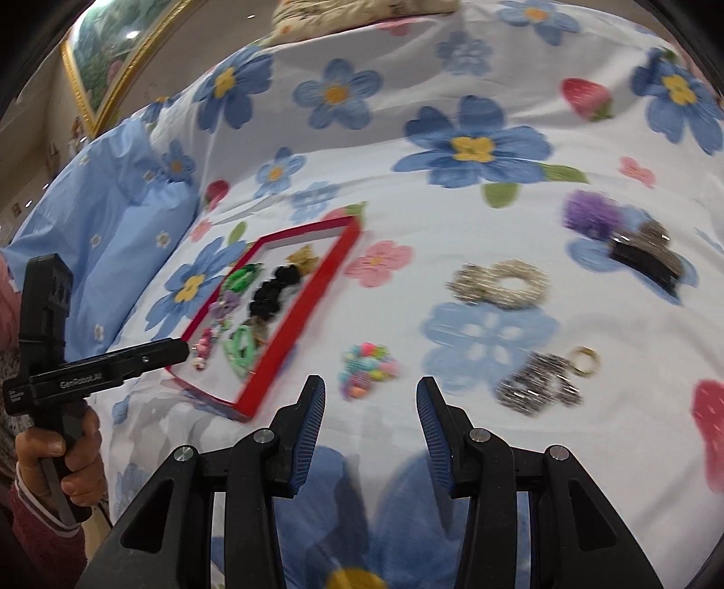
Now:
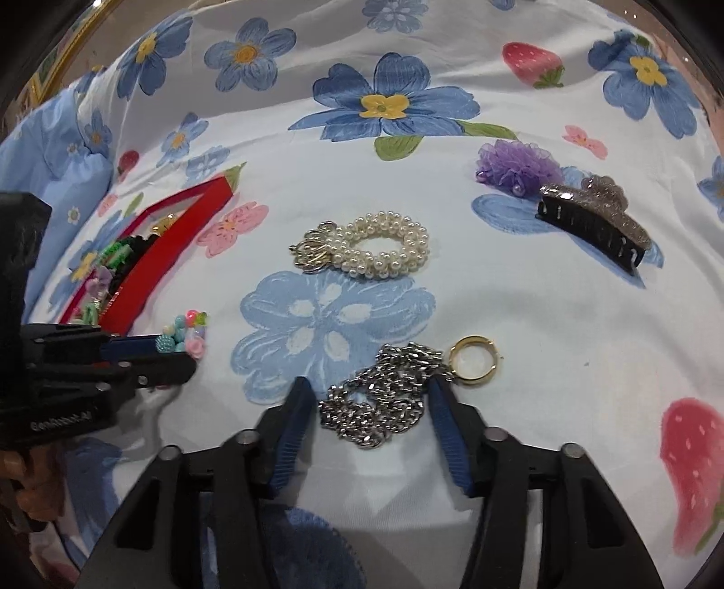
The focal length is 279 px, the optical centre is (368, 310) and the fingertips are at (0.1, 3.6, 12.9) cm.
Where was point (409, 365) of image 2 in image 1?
[549, 366]
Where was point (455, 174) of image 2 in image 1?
[549, 220]
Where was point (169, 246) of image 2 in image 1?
[322, 278]
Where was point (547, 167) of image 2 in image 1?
[614, 215]
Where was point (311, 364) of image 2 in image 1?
[486, 367]
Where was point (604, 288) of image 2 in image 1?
[656, 308]
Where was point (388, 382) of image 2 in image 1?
[538, 375]
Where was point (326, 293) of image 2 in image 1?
[488, 319]
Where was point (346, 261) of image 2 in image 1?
[496, 295]
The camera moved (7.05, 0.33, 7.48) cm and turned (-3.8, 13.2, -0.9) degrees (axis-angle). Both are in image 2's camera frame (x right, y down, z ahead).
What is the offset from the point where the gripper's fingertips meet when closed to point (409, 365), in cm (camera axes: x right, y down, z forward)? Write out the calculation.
Same point in image 1: (549, 366)
Lens distortion: too large to triangulate
Depth ≈ 12.3 cm
Right of the camera = (x - centre x) · depth / focal length = (409 - 368) · 12.3 / 279 = 1.8 cm
Down from the camera = (y - centre y) · depth / focal length = (365 - 310) · 12.3 / 279 = 2.4 cm
From the fingertips = (right, down, depth) - fingertips = (1.8, 2.4, 12.3) - (0.1, 3.6, 12.9) = (1.7, -1.2, -0.6) cm
Between the fingers? maybe
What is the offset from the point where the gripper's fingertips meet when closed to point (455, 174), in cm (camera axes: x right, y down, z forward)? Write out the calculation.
Same point in image 1: (549, 220)
Lens distortion: significant, but it mostly cancels in the depth
Without the rotation = (549, 220) rotated by (3.8, -13.2, 0.9) degrees = (472, 212)
Shift in y = 212 - 174 = 38 px
Pixels from centre = 212 - 310 = -98 px
Depth = (focal length · move down - pixels from centre · move ahead) / shift = (279 · 0.33 - (-98) · 7.48) / 38 = (92.07 - (-733.04)) / 38 = 825.11 / 38 = 21.7 cm
Right of the camera ≈ 7.8 cm
Down from the camera ≈ -12.1 cm
From the fingertips = (right, down, depth) - fingertips = (7.8, -12.1, 21.7) - (0.1, 3.6, 12.9) = (7.7, -15.7, 8.8) cm
Between the fingers? no
